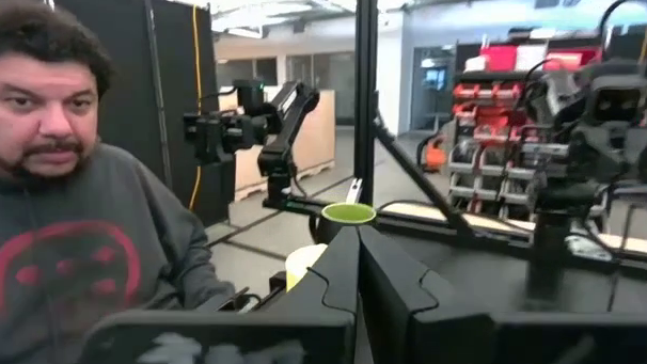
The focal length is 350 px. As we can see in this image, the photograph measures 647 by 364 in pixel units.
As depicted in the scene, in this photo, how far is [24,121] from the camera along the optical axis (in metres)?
0.405

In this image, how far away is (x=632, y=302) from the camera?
0.465 m

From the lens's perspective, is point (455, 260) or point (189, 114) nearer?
point (455, 260)

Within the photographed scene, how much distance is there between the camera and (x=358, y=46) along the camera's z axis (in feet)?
2.159

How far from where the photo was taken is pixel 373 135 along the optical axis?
27.41 inches

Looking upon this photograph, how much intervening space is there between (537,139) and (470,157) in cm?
166.2

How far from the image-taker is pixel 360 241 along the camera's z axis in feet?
0.299

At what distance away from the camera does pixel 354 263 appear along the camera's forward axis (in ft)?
0.256

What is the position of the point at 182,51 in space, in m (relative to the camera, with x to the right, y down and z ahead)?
(-0.981, -0.903, 2.402)

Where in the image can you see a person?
(64, 202)

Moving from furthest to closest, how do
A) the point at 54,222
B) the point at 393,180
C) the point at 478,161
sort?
1. the point at 393,180
2. the point at 478,161
3. the point at 54,222

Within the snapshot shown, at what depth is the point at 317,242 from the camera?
1.761 feet

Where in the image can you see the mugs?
[348, 216]

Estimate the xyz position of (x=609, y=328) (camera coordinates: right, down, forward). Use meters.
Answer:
(0.028, 0.014, 0.034)

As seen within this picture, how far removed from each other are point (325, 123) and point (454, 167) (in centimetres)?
211.2

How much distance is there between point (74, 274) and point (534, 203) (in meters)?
0.700

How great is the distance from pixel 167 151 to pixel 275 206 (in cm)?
185.1

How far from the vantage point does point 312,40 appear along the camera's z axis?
4483 mm

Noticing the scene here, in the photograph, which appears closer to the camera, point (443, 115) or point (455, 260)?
point (455, 260)
